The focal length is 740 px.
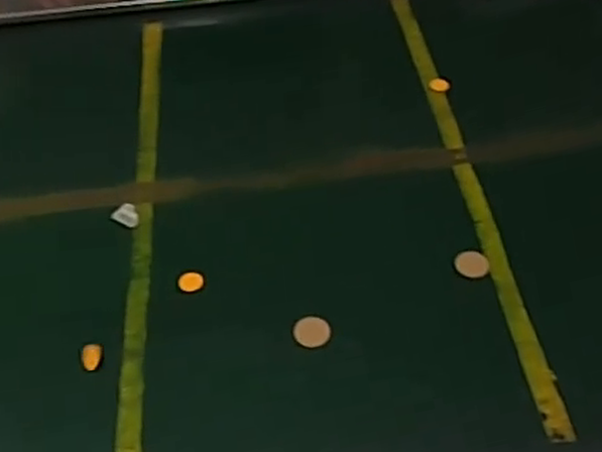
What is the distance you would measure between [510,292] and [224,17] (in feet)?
2.01

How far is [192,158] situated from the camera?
2.984 ft

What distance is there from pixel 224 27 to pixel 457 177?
44.7 cm

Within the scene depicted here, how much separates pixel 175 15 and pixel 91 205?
0.39 metres

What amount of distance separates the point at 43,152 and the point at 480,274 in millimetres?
711

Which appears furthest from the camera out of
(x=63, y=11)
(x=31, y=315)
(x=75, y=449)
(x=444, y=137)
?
(x=63, y=11)

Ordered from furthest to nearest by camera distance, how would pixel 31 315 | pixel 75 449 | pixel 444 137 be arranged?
pixel 444 137
pixel 31 315
pixel 75 449

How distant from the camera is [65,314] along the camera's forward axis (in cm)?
72.9

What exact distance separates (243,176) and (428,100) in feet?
0.81

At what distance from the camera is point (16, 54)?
1.10 metres

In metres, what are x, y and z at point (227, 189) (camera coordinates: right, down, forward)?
(-0.081, -0.040, 0.812)

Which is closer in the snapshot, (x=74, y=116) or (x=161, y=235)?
(x=161, y=235)

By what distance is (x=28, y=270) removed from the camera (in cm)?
75.9

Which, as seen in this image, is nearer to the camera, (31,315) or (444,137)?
(31,315)

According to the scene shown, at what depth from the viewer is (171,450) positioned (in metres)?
0.65

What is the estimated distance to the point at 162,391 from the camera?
0.67 metres

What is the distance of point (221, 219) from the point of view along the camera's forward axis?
30.75 inches

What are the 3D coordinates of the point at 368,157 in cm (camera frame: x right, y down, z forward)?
(7.7, -7.7, 83.5)

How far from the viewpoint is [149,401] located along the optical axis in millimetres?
662

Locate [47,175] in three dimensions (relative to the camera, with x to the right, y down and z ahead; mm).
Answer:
(-383, -77, 1124)

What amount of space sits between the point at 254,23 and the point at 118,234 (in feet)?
1.45

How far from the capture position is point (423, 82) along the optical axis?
0.93 m
